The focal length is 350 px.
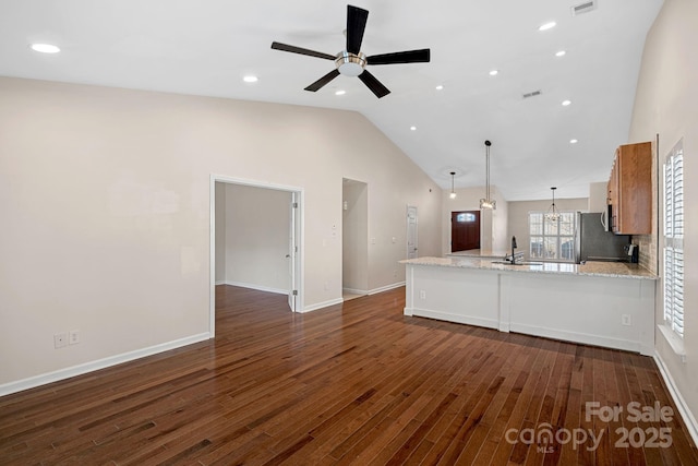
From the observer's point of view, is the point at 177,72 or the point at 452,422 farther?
the point at 177,72

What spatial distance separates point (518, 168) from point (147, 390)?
8378 mm

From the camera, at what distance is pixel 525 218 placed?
11.6 metres

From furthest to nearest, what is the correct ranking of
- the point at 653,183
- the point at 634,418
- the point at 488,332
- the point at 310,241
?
the point at 310,241, the point at 488,332, the point at 653,183, the point at 634,418

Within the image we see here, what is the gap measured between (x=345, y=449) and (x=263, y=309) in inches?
154

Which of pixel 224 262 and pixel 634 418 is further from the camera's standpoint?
pixel 224 262

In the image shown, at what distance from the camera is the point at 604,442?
2172mm

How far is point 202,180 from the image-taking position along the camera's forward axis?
4.19 metres

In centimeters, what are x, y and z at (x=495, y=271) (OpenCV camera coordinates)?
(192, 50, 452)

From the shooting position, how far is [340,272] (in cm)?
627

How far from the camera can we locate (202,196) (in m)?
4.19

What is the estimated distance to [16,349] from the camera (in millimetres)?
2908

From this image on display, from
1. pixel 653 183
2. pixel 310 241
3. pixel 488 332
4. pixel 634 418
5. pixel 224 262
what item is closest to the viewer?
pixel 634 418

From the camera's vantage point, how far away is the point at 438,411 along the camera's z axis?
2.54 metres

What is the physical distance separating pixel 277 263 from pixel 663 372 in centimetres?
601

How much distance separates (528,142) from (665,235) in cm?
448

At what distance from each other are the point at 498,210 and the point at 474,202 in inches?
37.1

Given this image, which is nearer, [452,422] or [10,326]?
[452,422]

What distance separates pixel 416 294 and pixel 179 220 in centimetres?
341

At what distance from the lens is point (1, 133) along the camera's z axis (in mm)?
2820

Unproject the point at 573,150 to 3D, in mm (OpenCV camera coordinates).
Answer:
(4613, -1706, 7113)

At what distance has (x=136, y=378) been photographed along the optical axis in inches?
124

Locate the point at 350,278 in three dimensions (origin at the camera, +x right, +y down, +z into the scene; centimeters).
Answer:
(3, 97, 732)
